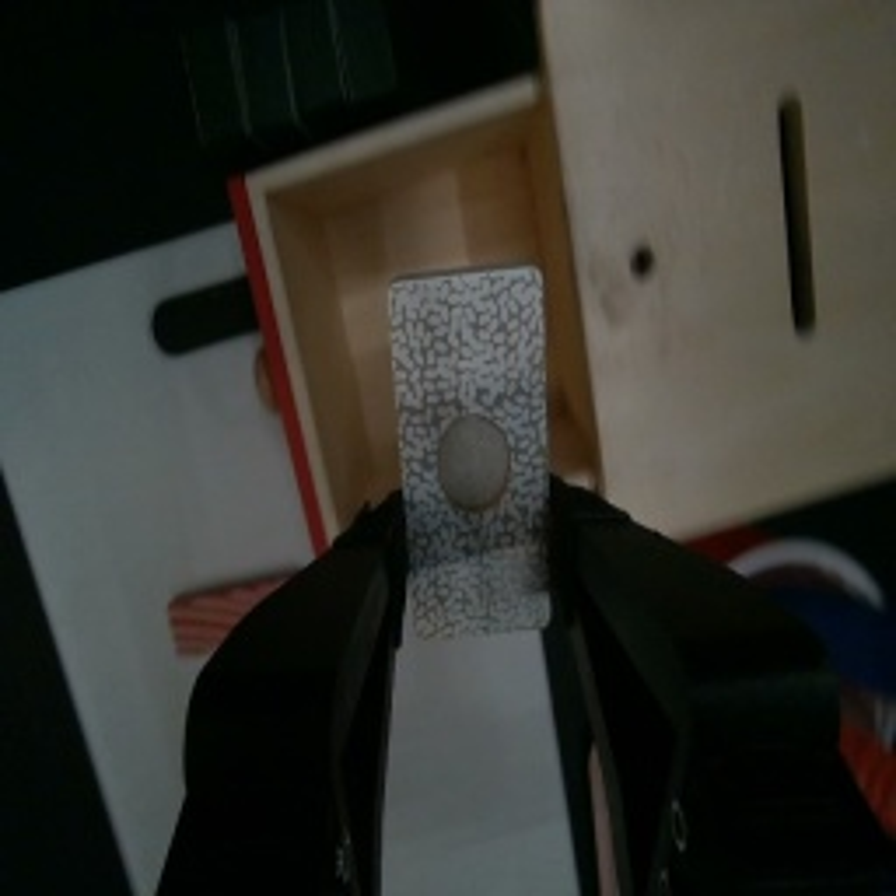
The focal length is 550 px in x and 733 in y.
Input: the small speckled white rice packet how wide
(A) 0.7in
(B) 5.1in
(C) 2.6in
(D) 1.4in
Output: D
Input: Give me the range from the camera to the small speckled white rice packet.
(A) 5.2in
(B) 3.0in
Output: A
